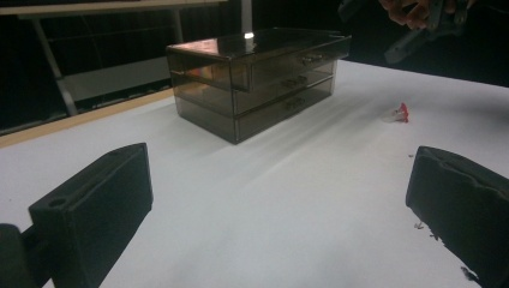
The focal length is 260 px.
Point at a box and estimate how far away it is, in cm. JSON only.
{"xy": [258, 78], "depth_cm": 31.4}
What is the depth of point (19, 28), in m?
1.369
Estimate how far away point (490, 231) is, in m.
0.061
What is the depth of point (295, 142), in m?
0.328
